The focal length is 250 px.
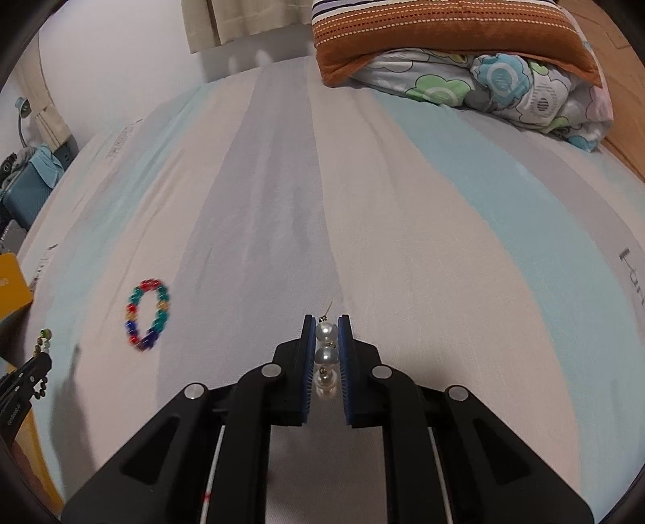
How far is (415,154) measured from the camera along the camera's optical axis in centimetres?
28.7

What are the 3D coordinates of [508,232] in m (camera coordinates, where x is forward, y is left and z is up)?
(0.191, -0.170, 0.029)

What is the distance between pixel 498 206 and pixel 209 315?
0.292 m

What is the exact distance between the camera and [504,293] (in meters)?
0.157

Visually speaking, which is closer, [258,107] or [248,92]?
[258,107]

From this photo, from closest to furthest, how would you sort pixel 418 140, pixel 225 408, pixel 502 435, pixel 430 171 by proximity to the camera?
pixel 502 435
pixel 225 408
pixel 430 171
pixel 418 140

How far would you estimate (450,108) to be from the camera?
1.344 ft

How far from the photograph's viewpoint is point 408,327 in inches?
6.07

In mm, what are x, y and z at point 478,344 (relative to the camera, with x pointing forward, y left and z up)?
(139, -100, -55)

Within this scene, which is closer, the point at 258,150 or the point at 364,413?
the point at 364,413

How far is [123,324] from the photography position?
0.567 ft

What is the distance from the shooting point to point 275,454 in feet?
0.369

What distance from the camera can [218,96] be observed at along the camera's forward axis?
56.2 cm

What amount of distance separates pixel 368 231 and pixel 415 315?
3.35 inches

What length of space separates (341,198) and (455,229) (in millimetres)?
114

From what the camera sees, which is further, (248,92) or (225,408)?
(248,92)

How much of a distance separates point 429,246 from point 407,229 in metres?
0.026

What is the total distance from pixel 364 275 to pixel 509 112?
0.506 metres

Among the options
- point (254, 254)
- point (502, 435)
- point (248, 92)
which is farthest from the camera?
point (248, 92)

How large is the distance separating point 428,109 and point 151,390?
0.592 m

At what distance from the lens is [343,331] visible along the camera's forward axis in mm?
105

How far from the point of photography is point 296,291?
0.181 metres

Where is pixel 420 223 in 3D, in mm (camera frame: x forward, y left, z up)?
(210, -81, 35)
